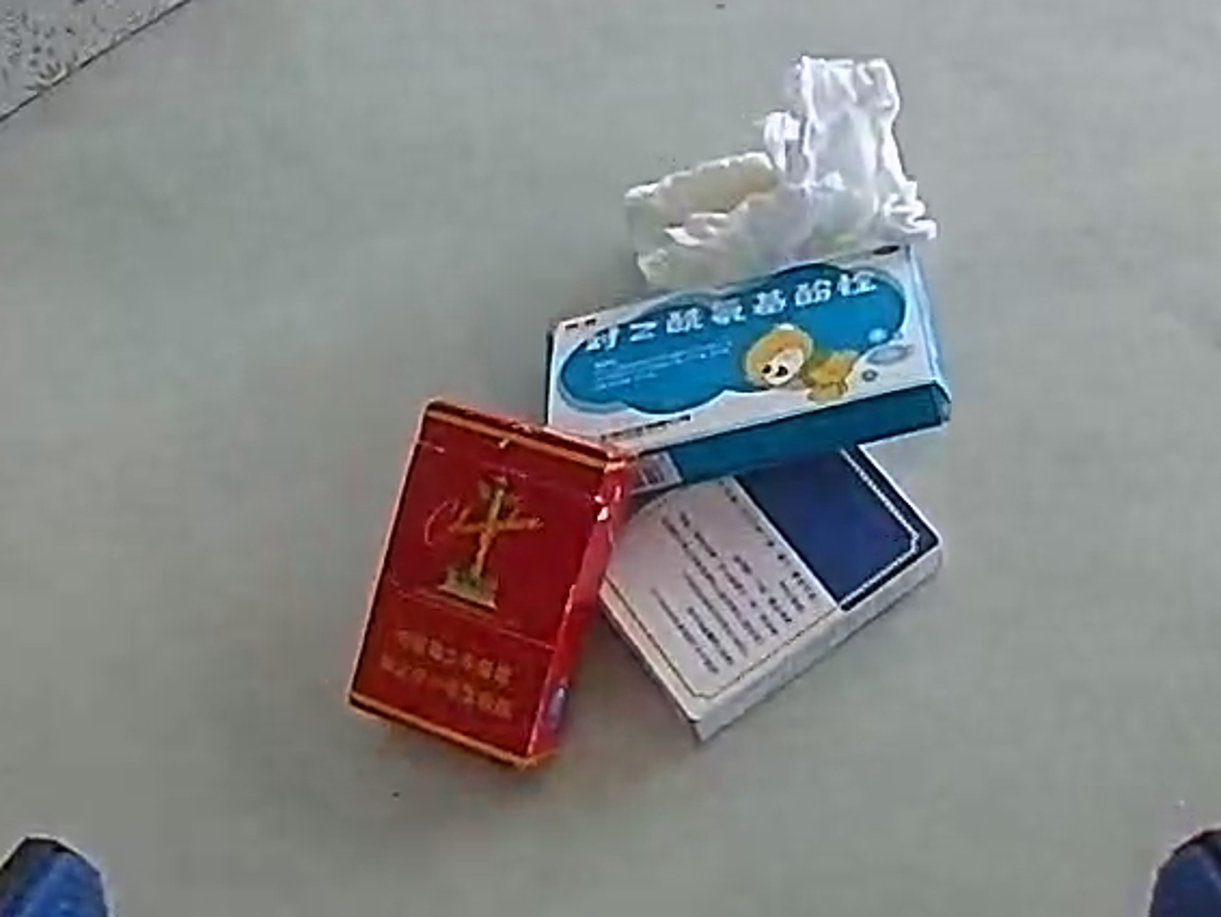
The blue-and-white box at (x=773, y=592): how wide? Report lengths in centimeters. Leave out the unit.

5.7

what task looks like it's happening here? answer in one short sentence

the gripper seems to be getting ready to pick up items from a small pile.

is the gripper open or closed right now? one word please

open

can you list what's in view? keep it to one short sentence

there's a red pack, a blue box with a cartoon figure, a white and navy box, some crumpled white material, and two blue gripper tips on a grayish surface.

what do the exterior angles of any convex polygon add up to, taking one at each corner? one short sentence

they always add up to 360 degrees.

